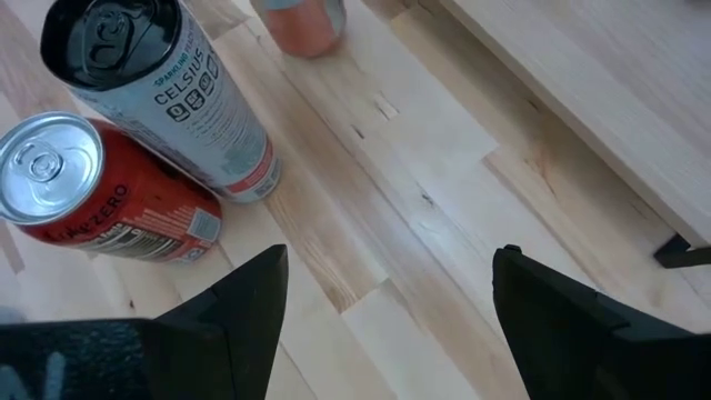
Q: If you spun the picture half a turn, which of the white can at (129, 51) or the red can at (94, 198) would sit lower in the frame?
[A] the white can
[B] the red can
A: [A] the white can
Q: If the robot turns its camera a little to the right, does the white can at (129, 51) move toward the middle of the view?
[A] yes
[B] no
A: [B] no
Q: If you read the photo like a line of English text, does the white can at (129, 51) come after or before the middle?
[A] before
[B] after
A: [A] before
